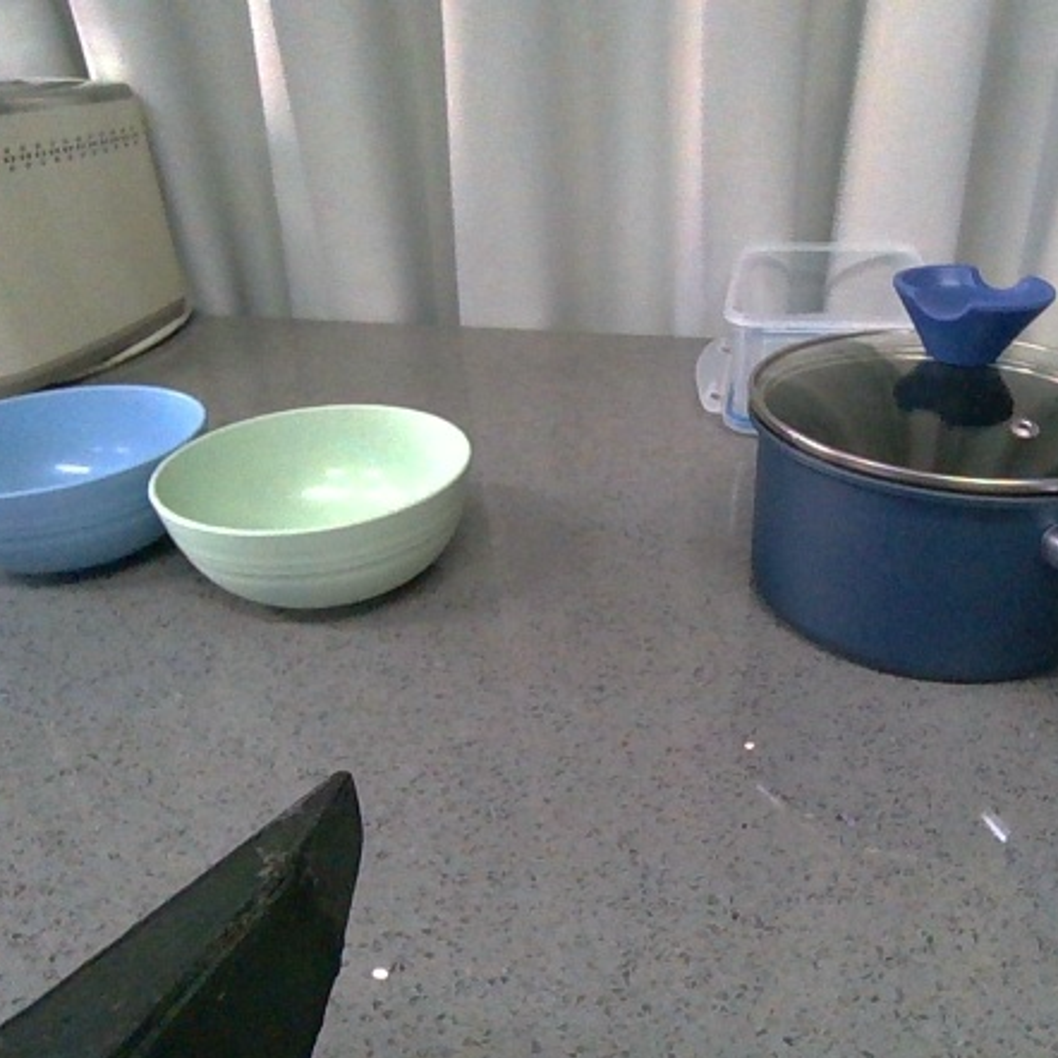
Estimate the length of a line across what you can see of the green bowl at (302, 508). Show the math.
True size ≈ 12.7 cm
Edges: (154, 506), (463, 506)
Apparent size = 463 − 154 = 309 px
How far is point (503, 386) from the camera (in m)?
0.68
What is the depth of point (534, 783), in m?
0.33
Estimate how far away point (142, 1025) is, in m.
0.07
